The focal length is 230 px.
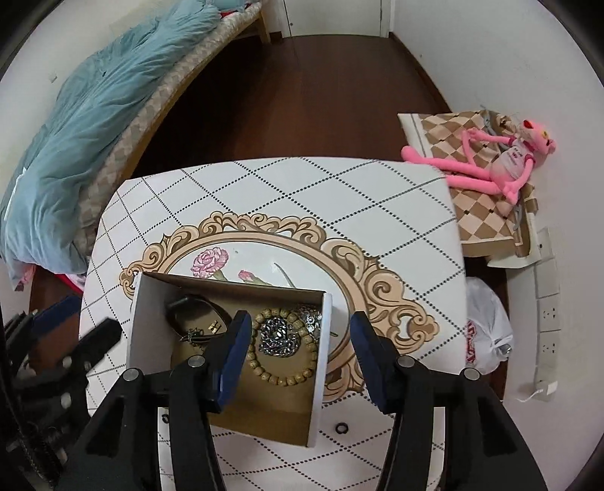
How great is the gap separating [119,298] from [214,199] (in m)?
0.20

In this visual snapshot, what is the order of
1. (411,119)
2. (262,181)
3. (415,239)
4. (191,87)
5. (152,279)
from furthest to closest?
(191,87)
(411,119)
(262,181)
(415,239)
(152,279)

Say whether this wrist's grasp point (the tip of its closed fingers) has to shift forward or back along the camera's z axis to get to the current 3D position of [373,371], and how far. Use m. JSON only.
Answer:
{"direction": "back", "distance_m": 0.051}

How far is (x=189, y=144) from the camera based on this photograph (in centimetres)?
96.8

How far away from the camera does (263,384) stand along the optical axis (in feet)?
0.67

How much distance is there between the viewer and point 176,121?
106.4 centimetres

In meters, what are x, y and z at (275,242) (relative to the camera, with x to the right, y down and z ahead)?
(-0.027, -0.016, 0.254)

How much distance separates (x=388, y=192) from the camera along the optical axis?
10.08 inches

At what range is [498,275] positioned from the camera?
540mm

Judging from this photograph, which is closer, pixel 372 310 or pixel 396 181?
pixel 372 310

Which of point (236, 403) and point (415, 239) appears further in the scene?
point (415, 239)

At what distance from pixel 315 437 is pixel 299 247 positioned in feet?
0.60

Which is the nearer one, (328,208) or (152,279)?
(152,279)

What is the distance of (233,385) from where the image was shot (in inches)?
3.18

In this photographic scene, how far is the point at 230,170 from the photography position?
296mm

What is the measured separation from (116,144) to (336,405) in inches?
27.05

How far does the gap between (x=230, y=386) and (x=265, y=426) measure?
4.55 inches

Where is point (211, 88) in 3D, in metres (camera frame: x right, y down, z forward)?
(-0.573, -1.087, 1.140)

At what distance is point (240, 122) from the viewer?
96.6cm

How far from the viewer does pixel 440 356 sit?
0.19 m

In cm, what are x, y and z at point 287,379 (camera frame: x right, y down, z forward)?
(-1.2, 11.6, 20.0)

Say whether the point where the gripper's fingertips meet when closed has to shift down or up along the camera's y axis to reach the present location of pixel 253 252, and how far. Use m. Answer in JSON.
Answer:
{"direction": "up", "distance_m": 0.041}

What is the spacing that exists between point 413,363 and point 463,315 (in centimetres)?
18.6

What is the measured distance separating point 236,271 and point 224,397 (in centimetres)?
18.8

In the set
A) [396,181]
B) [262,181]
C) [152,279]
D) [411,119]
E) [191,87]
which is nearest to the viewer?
[152,279]

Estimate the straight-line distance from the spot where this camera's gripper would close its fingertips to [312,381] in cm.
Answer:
11.0

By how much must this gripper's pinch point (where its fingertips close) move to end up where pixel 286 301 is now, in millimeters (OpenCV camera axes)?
(-14, 6, 88)
